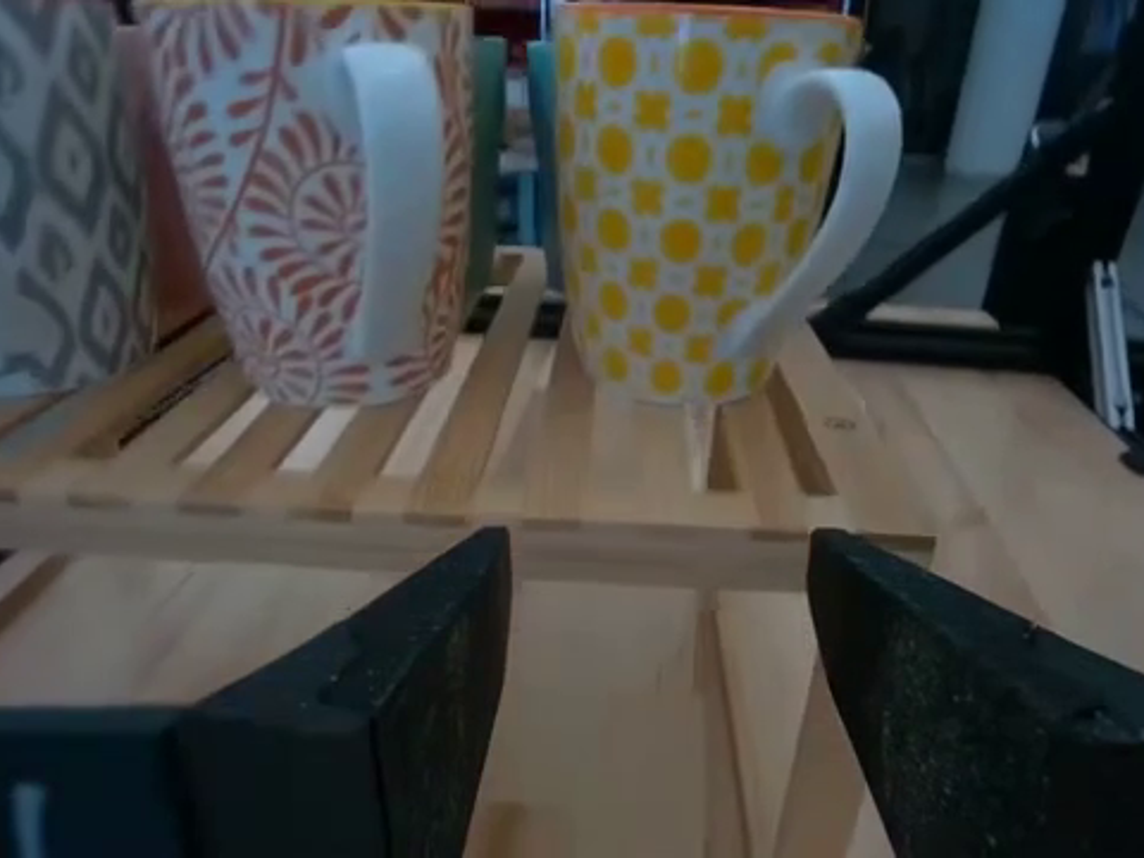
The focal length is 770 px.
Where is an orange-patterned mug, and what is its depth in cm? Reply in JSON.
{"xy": [315, 91], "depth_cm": 17.6}
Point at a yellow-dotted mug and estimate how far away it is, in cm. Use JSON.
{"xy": [706, 91], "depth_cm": 18.1}
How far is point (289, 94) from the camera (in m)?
0.175
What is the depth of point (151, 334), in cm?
25.4
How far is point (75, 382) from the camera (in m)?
0.228
